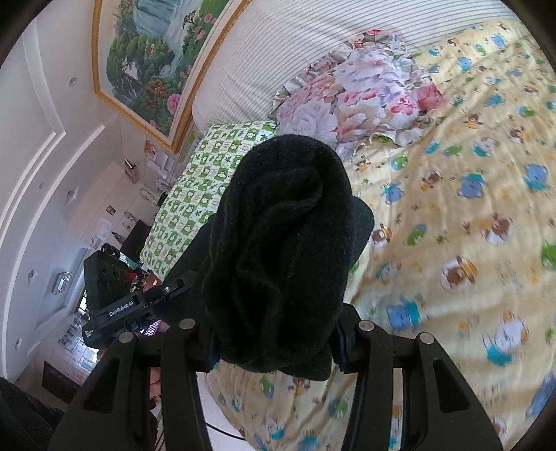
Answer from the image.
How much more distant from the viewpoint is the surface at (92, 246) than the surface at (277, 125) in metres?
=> 1.565 metres.
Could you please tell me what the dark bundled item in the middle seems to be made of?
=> Black fabric
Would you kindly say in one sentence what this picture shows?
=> The picture shows a black gripper at a dark, bundled piece of cloth over a bed with a flower-patterned sheet.
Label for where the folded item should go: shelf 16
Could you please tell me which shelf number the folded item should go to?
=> Shelf 16
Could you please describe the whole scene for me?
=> A fisheye view, tilted to one side, shows a bed covered with a pale yellow floral sheet, with a floral pillow and a green and white patterned fabric further back. A dark, bundled item lies in the middle, with black gripper parts in front of it. A framed picture hangs on the wall behind the bed.
